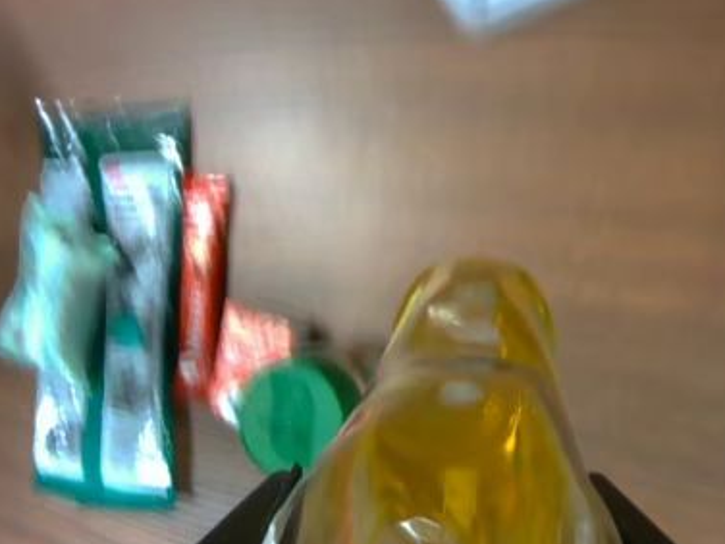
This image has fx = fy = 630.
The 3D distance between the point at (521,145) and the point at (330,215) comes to 13.2 cm.
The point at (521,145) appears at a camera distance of 35.8 cm.
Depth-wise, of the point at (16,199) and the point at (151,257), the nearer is the point at (151,257).
